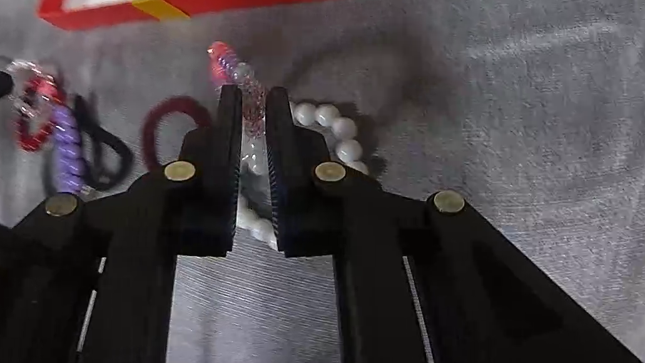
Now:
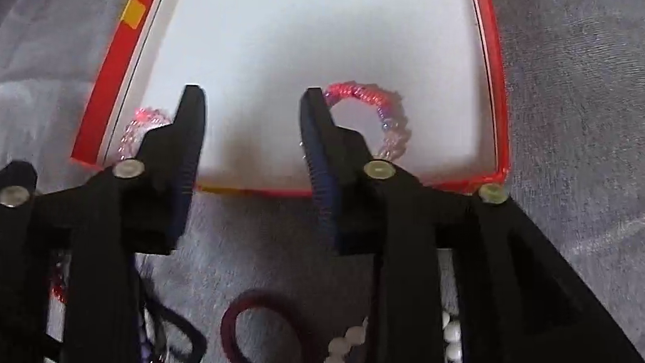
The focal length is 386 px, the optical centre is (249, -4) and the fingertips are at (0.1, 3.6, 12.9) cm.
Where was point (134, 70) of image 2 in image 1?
out of view
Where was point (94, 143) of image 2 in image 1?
out of view
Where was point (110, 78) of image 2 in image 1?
out of view
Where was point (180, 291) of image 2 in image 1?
[116, 113]
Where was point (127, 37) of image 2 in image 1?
out of view
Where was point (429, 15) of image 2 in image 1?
out of view
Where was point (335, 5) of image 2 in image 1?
out of view
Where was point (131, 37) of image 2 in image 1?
out of view
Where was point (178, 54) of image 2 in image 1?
out of view
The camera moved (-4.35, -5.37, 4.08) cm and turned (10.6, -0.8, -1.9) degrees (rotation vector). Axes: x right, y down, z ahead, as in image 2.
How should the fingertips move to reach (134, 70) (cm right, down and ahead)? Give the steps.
Match in image 1: out of view, so can't triangulate
Depth ≈ 30.6 cm
Right of the camera ≈ -9.5 cm
Down from the camera ≈ 6.2 cm
From the fingertips = (right, down, depth) - fingertips = (-9.5, 6.2, 30.6) - (0.1, 3.6, 12.9) = (-9.6, 2.6, 17.7) cm
Between the fingers? no
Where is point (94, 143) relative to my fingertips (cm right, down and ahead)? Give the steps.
Match in image 1: out of view, so can't triangulate
Depth ≈ 25.6 cm
Right of the camera ≈ -11.6 cm
Down from the camera ≈ 11.0 cm
From the fingertips = (right, down, depth) - fingertips = (-11.6, 11.0, 25.6) - (0.1, 3.6, 12.9) = (-11.7, 7.4, 12.7) cm
Between the fingers? no
